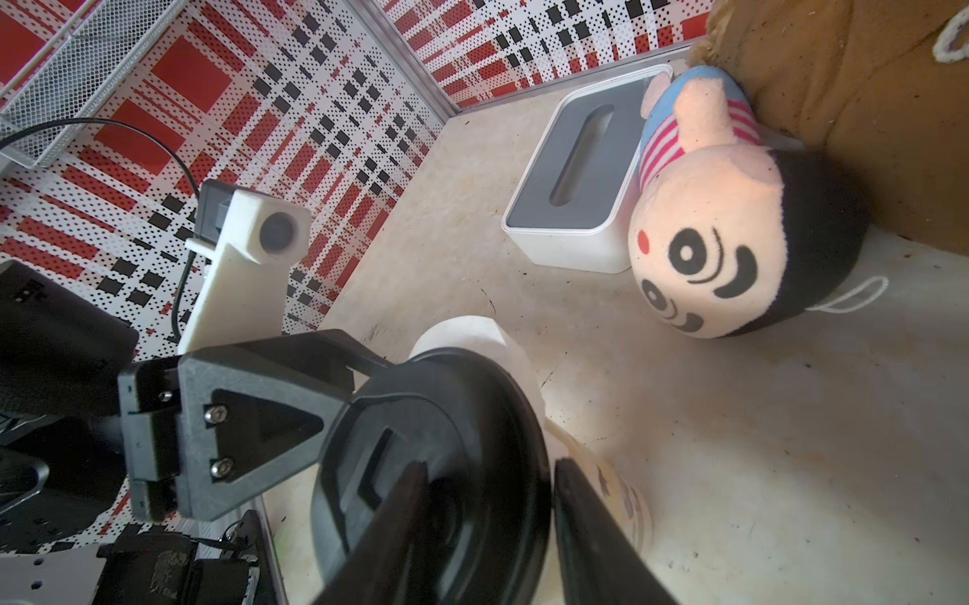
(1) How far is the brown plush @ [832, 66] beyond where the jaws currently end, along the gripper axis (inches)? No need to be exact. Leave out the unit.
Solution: 6
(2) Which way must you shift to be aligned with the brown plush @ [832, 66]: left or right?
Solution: right
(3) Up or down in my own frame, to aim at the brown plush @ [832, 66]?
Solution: up
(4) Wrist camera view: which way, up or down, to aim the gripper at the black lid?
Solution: up
